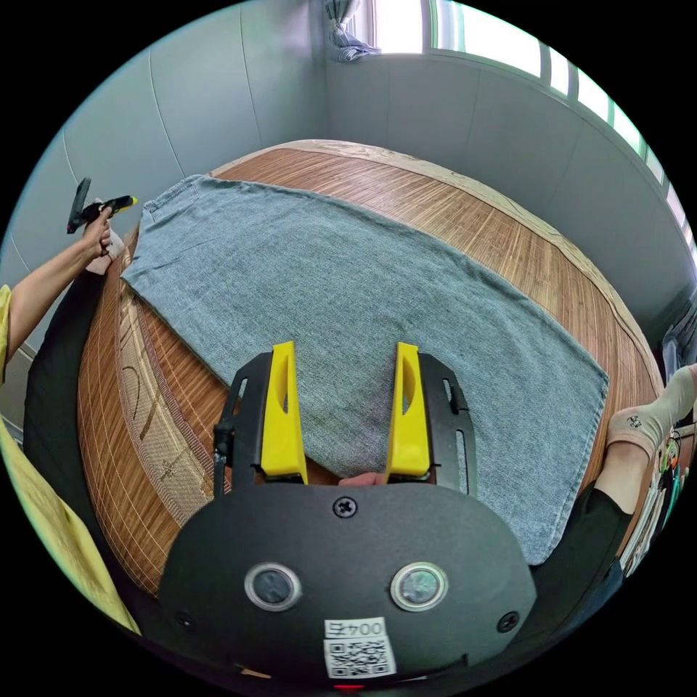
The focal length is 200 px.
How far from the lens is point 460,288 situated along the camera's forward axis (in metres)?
0.17

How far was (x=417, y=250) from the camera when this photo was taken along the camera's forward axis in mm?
194

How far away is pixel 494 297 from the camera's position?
167mm

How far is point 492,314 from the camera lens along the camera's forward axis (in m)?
0.16

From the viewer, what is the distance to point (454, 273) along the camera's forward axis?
0.18m
